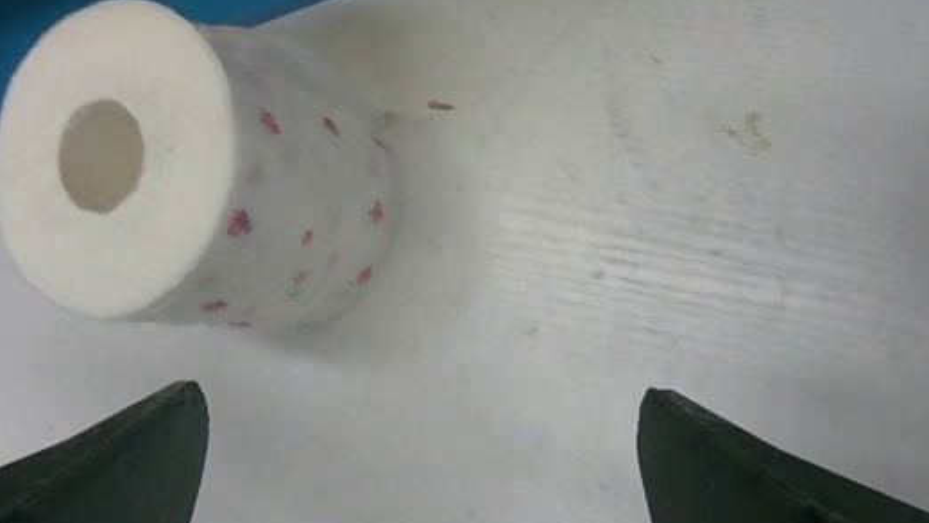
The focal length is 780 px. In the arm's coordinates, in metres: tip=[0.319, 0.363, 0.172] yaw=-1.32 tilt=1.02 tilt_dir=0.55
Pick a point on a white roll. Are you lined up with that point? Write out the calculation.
White roll: at (197, 171)
Going straight down, the gripper lands at: (609, 383)
Gap right in the image ≈ -0.101 m
Gap up in the image ≈ 0.066 m
Image right, in the arm's axes = (cos(yaw), sin(yaw)) = (cos(-1.32), sin(-1.32)) = (0.248, -0.969)
Image up, in the arm's axes = (-sin(yaw), cos(yaw)) = (0.969, 0.248)
Move = gap right · image right + gap up · image up = -0.101 · (0.248, -0.969) + 0.066 · (0.969, 0.248) = (0.039, 0.114) m
New position = tip + move = (0.319, 0.363) + (0.039, 0.114) = (0.358, 0.477) m
Length of the move = √(0.039² + 0.114²) = 0.120 m
Lined up (within 0.02 m)? 0.120 ≥ 0.02, so no
